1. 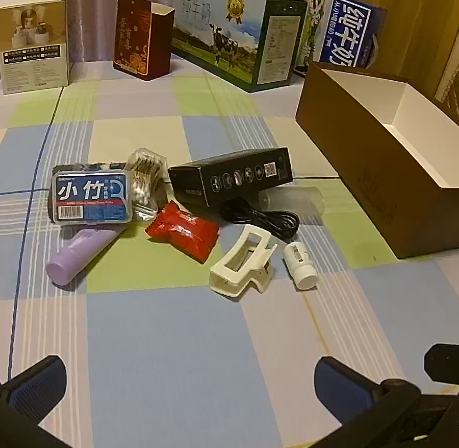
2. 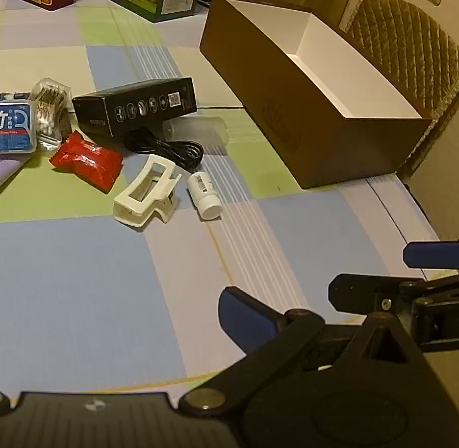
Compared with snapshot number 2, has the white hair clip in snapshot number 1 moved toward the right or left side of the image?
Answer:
right
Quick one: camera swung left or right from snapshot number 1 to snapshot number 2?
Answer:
right
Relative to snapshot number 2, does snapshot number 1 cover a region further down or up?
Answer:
up
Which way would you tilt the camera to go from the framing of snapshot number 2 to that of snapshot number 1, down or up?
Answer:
up
